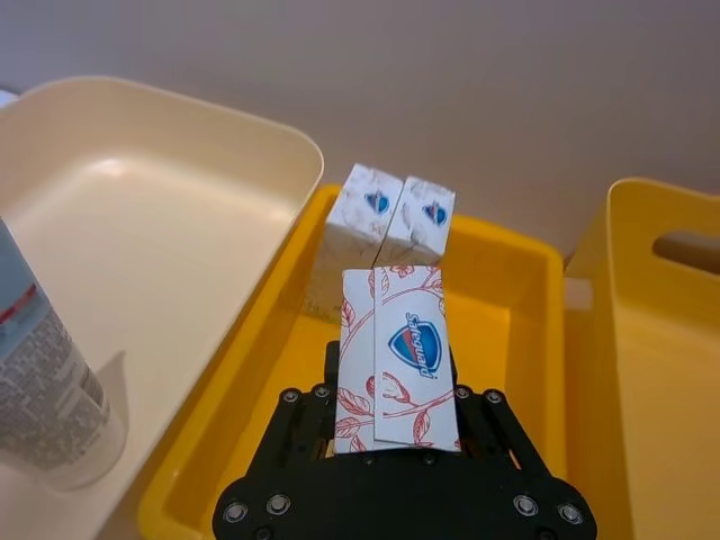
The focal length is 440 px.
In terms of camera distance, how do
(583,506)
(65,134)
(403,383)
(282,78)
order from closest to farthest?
(583,506) → (403,383) → (282,78) → (65,134)

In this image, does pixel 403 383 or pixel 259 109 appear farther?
pixel 259 109

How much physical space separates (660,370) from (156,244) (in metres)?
0.415

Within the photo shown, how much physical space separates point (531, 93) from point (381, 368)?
0.806 feet

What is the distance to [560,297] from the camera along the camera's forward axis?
0.926 ft

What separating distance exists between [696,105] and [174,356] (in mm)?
372

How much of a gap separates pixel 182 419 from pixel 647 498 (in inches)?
11.48

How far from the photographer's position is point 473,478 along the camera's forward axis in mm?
115

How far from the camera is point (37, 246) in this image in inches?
13.52

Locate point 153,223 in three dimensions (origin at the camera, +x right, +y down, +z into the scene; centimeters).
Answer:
(-17.7, -4.0, 37.4)

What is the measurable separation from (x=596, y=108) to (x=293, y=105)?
22.8 centimetres

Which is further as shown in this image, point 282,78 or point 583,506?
point 282,78

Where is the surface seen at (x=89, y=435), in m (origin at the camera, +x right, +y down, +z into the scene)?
(-0.137, 0.084, 0.221)

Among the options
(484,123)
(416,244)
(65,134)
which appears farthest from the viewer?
(65,134)

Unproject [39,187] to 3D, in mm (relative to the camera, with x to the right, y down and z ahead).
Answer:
(-272, -70, 369)

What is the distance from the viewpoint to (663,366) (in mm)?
347

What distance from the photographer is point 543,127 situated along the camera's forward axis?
31.1cm

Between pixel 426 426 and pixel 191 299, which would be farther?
pixel 191 299

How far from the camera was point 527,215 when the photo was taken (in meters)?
0.365

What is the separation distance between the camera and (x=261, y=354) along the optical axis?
0.853 ft

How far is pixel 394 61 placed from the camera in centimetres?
31.4

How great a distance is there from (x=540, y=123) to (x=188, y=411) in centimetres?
28.7

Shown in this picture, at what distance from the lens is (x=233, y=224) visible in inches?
15.12
